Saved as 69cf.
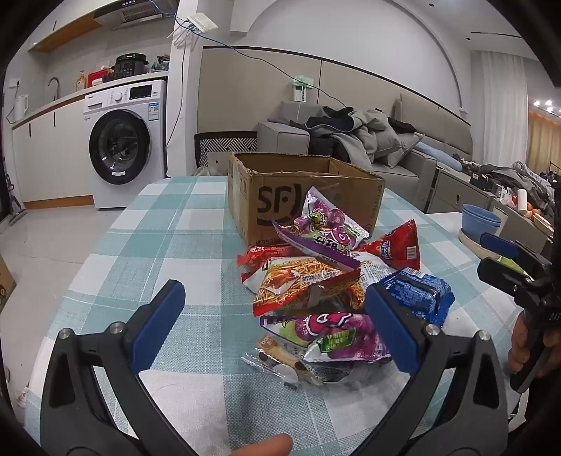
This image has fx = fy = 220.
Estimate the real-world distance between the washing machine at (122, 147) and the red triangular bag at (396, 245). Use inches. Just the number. 77.4
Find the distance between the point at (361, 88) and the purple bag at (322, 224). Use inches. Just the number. 103.8
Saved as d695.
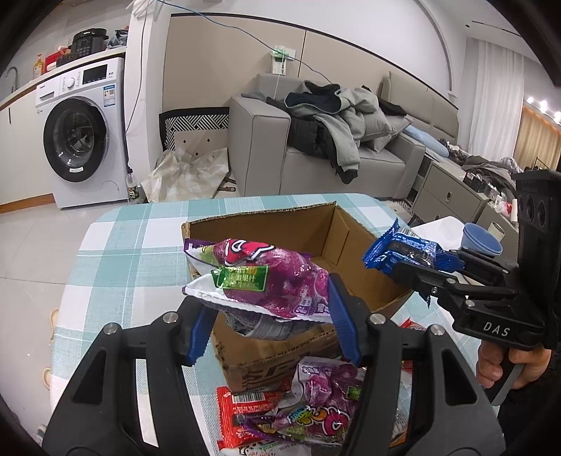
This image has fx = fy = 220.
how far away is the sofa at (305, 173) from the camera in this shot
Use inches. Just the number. 57.1
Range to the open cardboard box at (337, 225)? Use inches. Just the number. 14.0
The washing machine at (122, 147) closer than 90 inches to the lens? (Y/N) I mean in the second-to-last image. Y
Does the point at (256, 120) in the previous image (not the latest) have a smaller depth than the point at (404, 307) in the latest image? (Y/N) N
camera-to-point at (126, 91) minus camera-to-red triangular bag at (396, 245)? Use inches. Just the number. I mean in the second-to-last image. 33.4
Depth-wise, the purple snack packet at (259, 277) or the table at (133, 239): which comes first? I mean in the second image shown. purple snack packet
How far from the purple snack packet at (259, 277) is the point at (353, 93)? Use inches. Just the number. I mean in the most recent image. 69.1
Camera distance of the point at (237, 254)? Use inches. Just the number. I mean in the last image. 4.1
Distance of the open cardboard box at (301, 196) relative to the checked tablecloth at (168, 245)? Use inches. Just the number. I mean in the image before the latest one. 9.5
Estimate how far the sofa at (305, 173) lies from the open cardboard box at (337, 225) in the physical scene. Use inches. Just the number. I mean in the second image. 45.2
